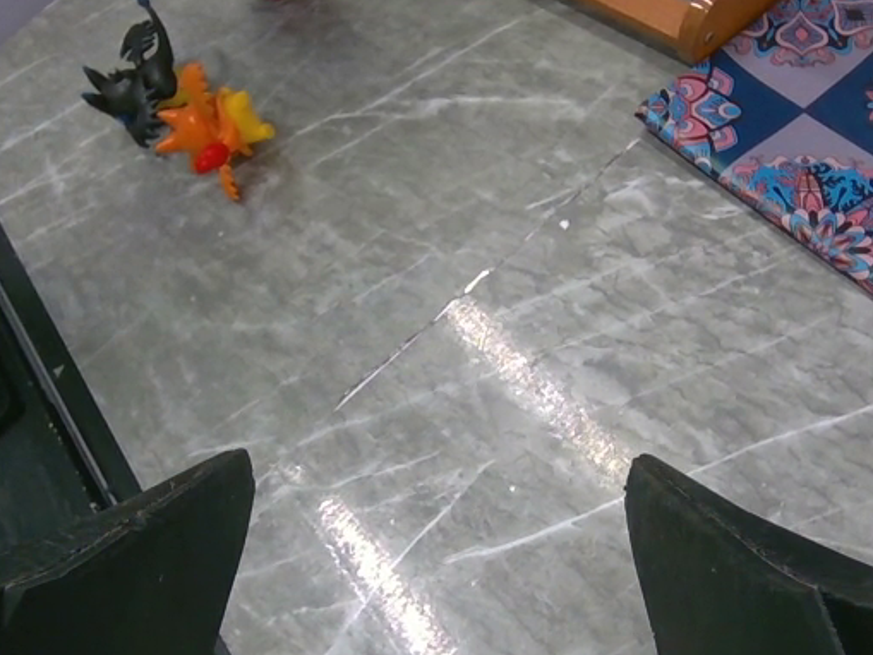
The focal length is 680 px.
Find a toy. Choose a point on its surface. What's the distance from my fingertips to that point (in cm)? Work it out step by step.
Where the fingertips would meet: pixel (433, 469), depth ≈ 14.9 cm
Toy: pixel (216, 127), depth ≈ 39.5 cm
Ahead = object depth - fingertip depth = 39.5 - 14.9 = 24.6 cm
Right of the fingertips ≈ -13.6 cm
Down from the fingertips ≈ -17.1 cm
Total distance = √(ahead² + right² + down²) = √(24.6² + (-13.6)² + (-17.1)²) = 32.9 cm
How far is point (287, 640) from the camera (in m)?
0.301
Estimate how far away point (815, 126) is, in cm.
31.4
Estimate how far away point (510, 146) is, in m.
0.367
